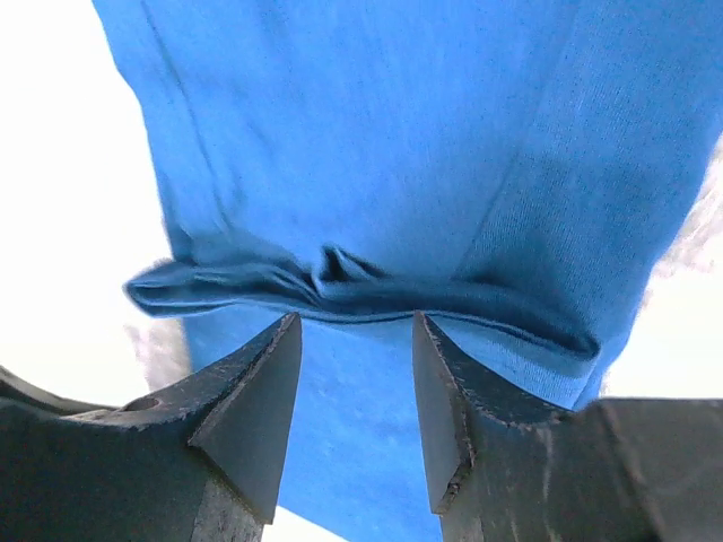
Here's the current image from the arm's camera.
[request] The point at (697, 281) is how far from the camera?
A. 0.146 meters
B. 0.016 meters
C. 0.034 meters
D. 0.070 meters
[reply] A
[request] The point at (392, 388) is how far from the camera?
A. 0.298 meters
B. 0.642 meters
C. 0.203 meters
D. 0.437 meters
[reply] C
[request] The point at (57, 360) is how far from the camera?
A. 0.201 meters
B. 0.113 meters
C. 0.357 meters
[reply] C
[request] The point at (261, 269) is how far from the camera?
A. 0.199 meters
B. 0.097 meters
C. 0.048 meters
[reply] A
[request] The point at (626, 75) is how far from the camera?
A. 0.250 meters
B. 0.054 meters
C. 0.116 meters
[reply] C
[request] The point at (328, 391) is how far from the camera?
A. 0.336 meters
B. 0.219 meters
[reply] B
